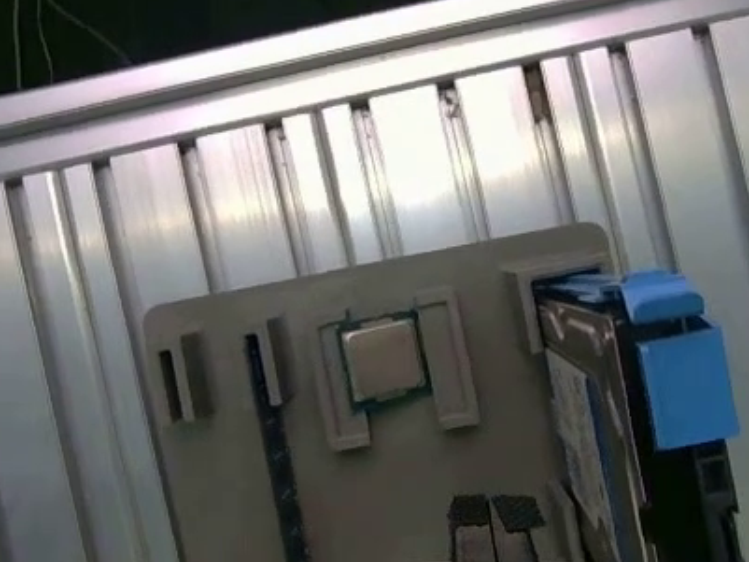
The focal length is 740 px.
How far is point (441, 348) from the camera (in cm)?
31.8
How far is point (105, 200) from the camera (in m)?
0.337
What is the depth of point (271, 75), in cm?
33.8
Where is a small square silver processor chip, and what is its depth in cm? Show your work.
Location: (381, 353)
Endpoints: (375, 320), (391, 397)
Size in the image = √((391 − 375)² + (397 − 320)²) = 79 px
Actual size ≈ 3.3 cm
Distance from the camera = focal length × actual size ÷ size in the image = 740 × 3.3 ÷ 79 = 30.9 cm
